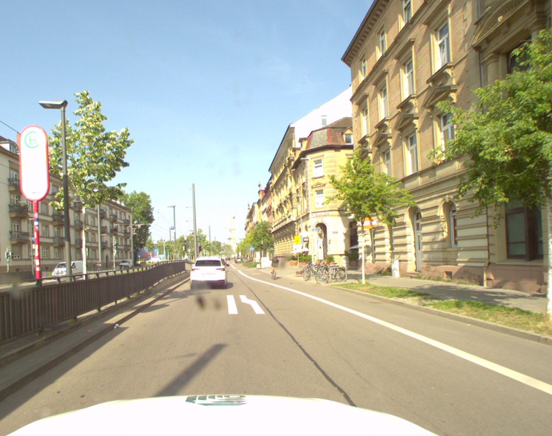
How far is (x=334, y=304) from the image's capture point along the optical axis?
480 inches

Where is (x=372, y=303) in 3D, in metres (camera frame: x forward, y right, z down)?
(12.64, 3.05, 2.83)

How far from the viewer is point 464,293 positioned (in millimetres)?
13249

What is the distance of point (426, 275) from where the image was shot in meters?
19.1

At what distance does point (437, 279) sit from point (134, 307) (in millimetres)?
13924

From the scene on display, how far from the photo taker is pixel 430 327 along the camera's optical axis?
8384mm

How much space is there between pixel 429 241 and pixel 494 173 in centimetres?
1097

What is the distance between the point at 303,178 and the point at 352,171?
2862 centimetres

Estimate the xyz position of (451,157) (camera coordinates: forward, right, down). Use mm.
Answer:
(10454, 4288, -1449)

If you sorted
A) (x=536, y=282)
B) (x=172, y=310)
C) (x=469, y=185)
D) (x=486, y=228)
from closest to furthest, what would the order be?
(x=469, y=185) < (x=172, y=310) < (x=536, y=282) < (x=486, y=228)

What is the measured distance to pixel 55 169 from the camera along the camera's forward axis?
29.7 feet

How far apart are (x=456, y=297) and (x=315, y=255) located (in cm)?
3059

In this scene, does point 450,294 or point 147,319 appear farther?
point 450,294

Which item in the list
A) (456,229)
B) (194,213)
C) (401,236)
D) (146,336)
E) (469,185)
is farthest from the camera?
(194,213)

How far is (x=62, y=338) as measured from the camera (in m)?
5.80

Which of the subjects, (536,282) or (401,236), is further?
(401,236)

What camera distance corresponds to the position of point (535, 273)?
42.1ft

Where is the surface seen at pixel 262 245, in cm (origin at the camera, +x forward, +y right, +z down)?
(4805, -202, 365)

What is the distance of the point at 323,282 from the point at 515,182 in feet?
43.8

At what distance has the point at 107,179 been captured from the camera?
940 cm

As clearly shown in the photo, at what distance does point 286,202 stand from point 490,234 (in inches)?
1831

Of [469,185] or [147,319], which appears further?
[469,185]

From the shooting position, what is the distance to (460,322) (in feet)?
30.1
